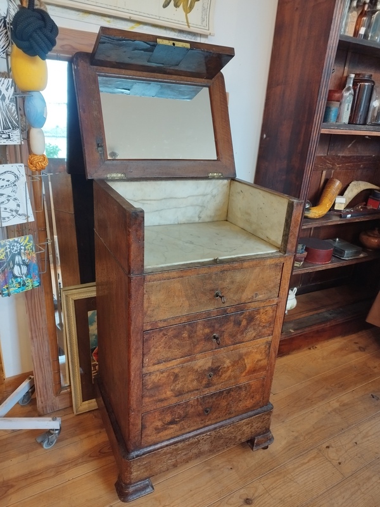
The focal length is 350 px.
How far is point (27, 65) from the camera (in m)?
0.854
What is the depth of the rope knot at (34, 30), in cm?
87.7
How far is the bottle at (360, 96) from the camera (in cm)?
171.3
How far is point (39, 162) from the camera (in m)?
0.952
